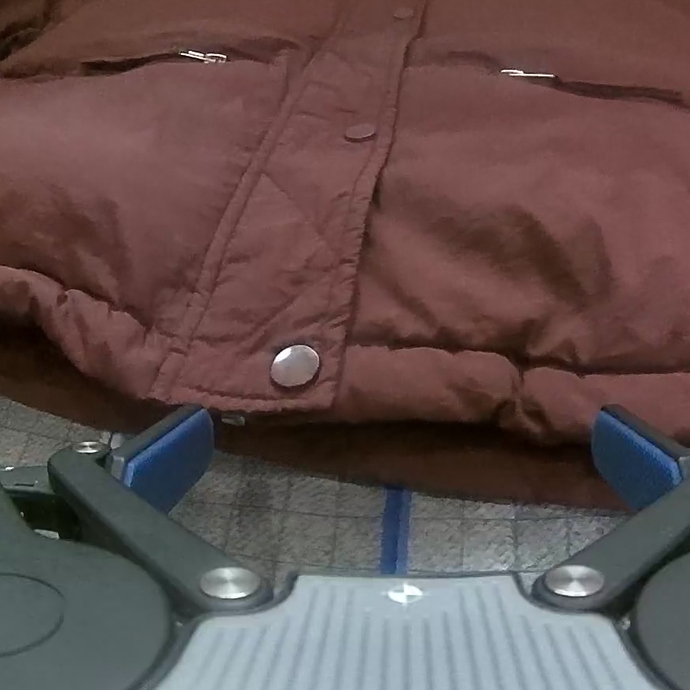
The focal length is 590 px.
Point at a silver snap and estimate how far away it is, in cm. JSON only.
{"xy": [295, 365], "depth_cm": 17.0}
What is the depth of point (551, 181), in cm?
22.1
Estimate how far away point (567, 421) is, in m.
0.17
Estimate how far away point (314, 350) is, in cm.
17.3
